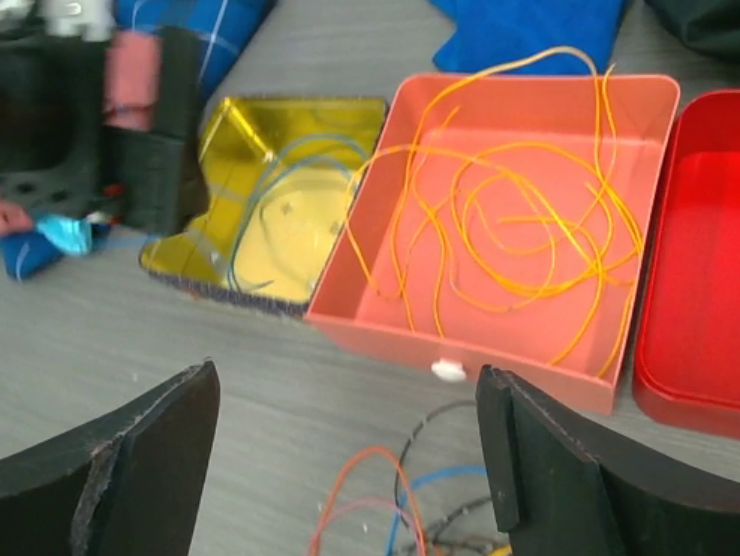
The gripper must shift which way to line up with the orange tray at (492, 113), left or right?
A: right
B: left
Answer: A: right
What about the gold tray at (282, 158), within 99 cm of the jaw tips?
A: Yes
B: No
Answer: A: Yes
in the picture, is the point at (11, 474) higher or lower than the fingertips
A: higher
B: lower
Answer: B: lower
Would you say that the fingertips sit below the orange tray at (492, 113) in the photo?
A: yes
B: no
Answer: A: yes
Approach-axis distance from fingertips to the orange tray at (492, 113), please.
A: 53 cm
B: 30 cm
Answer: B: 30 cm
